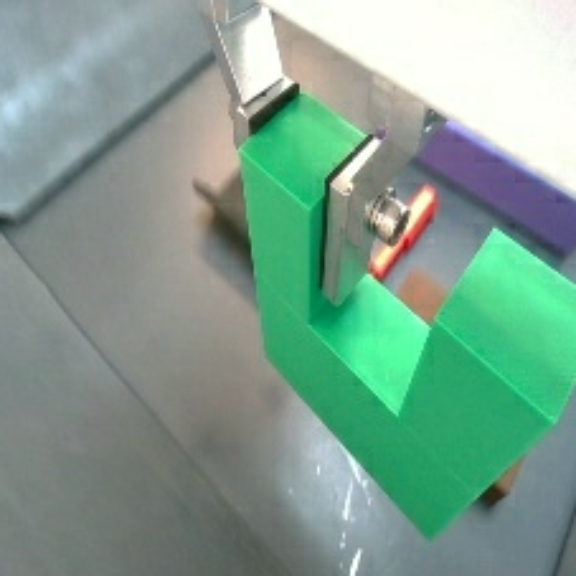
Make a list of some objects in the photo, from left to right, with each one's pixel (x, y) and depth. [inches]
1. red plastic piece: [425, 206]; 15.9 in
2. brown block: [425, 295]; 10.4 in

